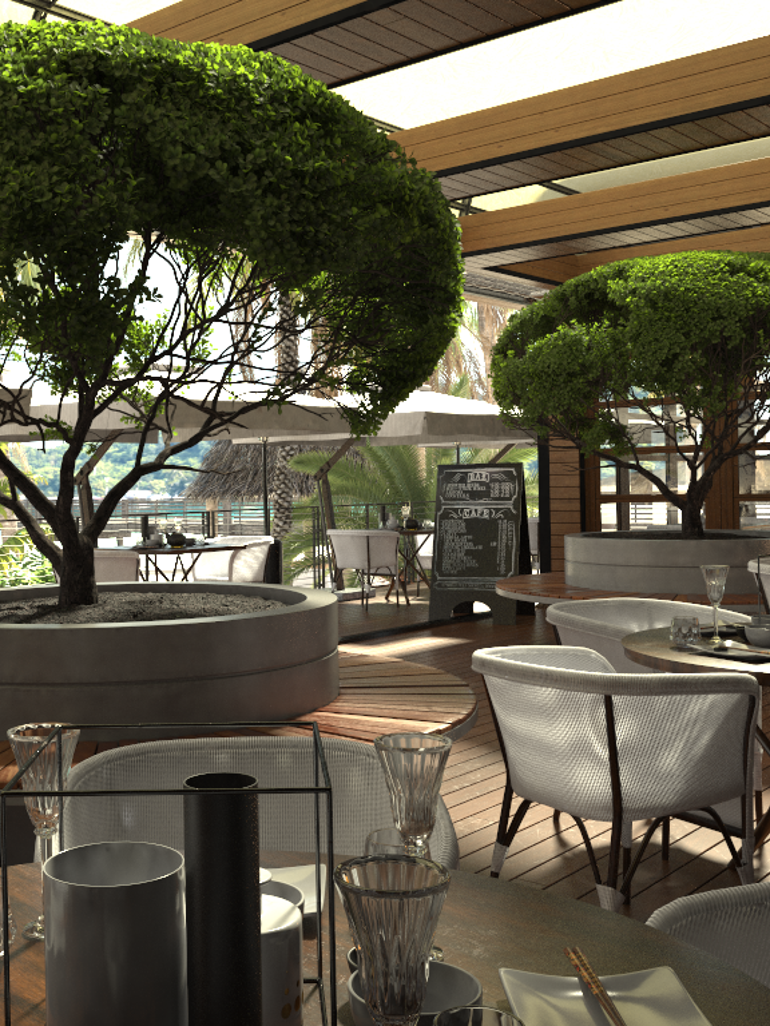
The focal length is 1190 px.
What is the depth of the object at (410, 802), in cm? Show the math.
Opposite edges: (433, 734), (410, 855)
Actual size ≈ 13.0 cm
Size in pixels = √((433 - 410)² + (855 - 734)²) = 123 px
Distance = focal length · actual size / size in pixels = 1190 · 13.0 / 123 = 125.8 cm
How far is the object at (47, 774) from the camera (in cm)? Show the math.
Opposite edges: (42, 723), (42, 940)
Actual size ≈ 24.5 cm
Size in pixels = 940 - 723 = 217 px
Distance = focal length · actual size / size in pixels = 1190 · 24.5 / 217 = 134.4 cm
